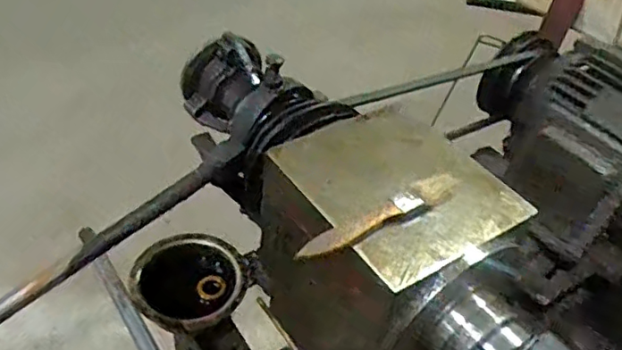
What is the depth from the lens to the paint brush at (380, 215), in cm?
44.0
